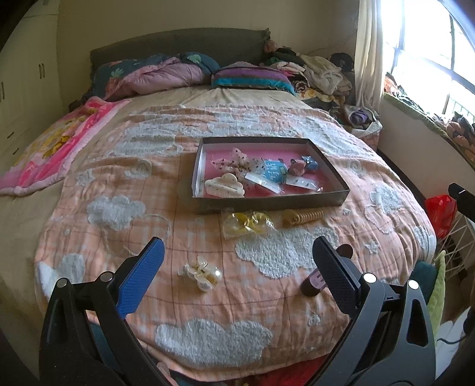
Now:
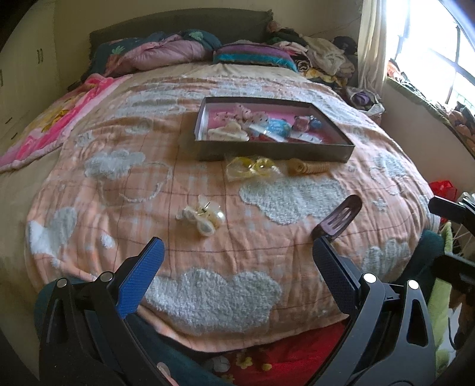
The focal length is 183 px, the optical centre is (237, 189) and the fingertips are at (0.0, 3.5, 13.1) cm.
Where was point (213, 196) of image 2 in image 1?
[211, 253]
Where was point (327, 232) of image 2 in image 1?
[315, 286]
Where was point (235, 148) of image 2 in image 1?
[231, 203]
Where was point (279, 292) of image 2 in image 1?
[270, 336]
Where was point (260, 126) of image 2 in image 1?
[256, 174]
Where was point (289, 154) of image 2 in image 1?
[283, 205]
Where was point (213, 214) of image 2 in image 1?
[211, 274]
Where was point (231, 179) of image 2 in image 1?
[227, 237]
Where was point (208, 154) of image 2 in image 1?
[206, 209]
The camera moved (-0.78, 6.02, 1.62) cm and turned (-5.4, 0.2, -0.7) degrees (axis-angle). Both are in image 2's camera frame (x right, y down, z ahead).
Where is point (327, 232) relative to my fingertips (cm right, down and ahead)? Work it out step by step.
Match in image 1: (315, 286)
Lens distortion: too large to triangulate
Depth by eye ≈ 20.1 cm
Right of the camera ≈ 11.1 cm
Down from the camera ≈ 5.4 cm
From the fingertips = (right, down, depth) - fingertips = (11.1, 5.4, 20.1) - (0.0, 3.5, 13.1) = (11.1, 1.9, 7.0) cm
Would closing now pinch that exact spot? no
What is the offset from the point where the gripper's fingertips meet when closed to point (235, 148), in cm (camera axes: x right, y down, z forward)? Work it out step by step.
Match in image 1: (231, 203)
Lens distortion: small
Without the rotation = (231, 203) rotated by (5.4, -0.2, 0.7) degrees = (230, 186)
Shift in y = 186 - 148 = 38 px
Pixels from centre = 186 - 189 = -3 px
Depth = (focal length × move down - pixels from centre × move ahead) / shift = (183 × 6.02 - (-3) × 1.62) / 38 = (1101.66 - (-4.86)) / 38 = 1106.52 / 38 = 29.1 cm
Right of the camera = (x - centre x) × depth / focal length = (235 - 237) × 29.1 / 183 = -0.3 cm
Down from the camera = (y - centre y) × depth / focal length = (148 - 189) × 29.1 / 183 = -6.5 cm
From the fingertips = (right, down, depth) - fingertips = (-0.3, -6.5, 29.1) - (0.0, 3.5, 13.1) = (-0.3, -10.0, 16.0) cm
Would closing now pinch that exact spot? no
